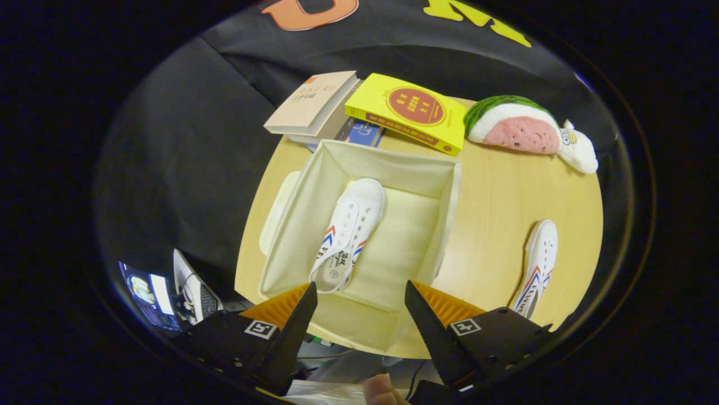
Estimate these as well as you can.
The z-distance from the camera to the yellow book located at (410, 109) is 32.0 centimetres.
In terms of distance to the camera, between the spot at pixel (454, 320) and the open storage box located at (314, 190) the larger belongs to the open storage box located at (314, 190).
Comparing how far the spot at pixel (478, 229) and the beige book located at (309, 101) are from the camera, the nearer is the spot at pixel (478, 229).
